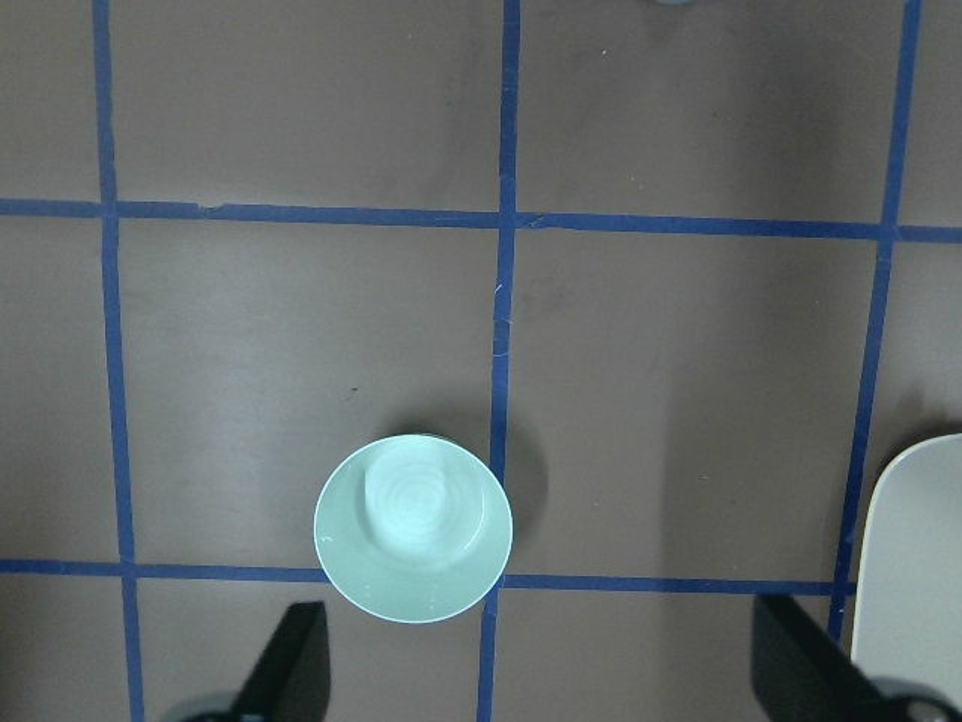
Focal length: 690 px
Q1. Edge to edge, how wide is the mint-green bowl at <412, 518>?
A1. Probably around 11.9 cm.

